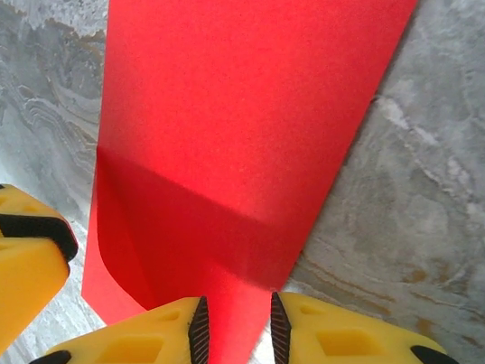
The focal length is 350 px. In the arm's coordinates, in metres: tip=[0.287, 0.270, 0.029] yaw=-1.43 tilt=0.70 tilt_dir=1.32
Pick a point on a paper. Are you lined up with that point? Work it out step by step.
Paper: pixel (244, 79)
Where the gripper would land if lowered straight down: (269, 288)
Error right in the picture ~ -0.007 m
Error up in the picture ~ 0.061 m
Picture right, in the arm's axes = (cos(yaw), sin(yaw)) = (cos(-1.43), sin(-1.43)) = (0.140, -0.990)
Picture up, in the arm's axes = (-sin(yaw), cos(yaw)) = (0.990, 0.140)
Move = error right * picture right + error up * picture up = -0.007 * (0.140, -0.990) + 0.061 * (0.990, 0.140) = (0.059, 0.015) m
Goal = tip + move = (0.287, 0.270) + (0.059, 0.015) = (0.346, 0.285) m
Distance to move = sqrt(0.059**2 + 0.015**2) = 0.061 m
Lined up (within 0.02 m)? 0.061 >= 0.02, so no
